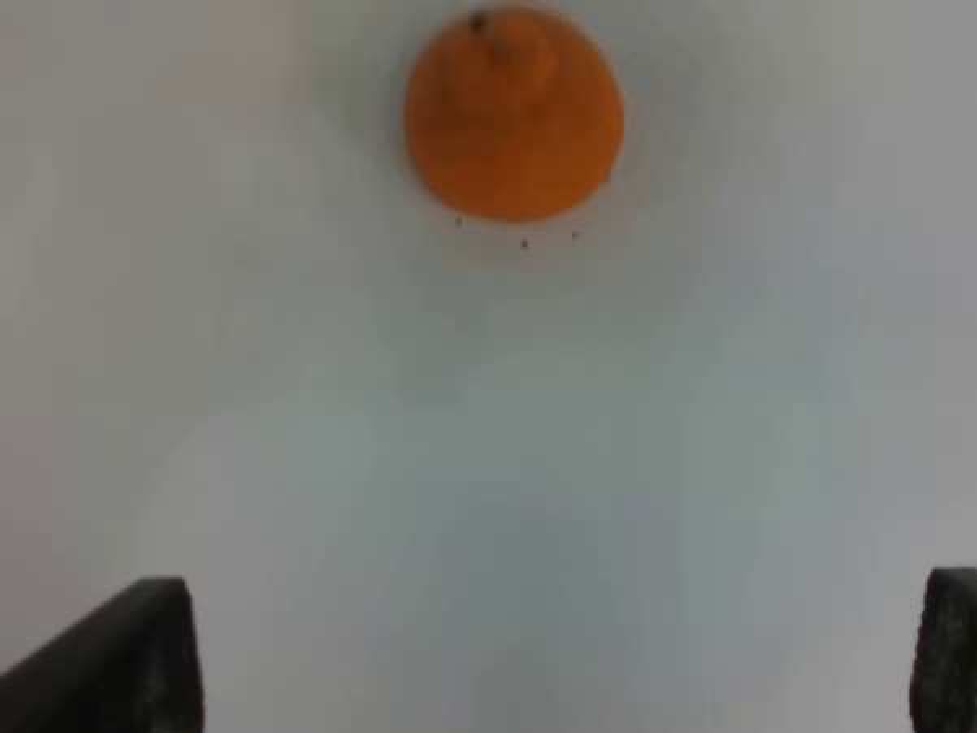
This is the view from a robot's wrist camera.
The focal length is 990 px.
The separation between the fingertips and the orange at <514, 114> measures 270 mm.
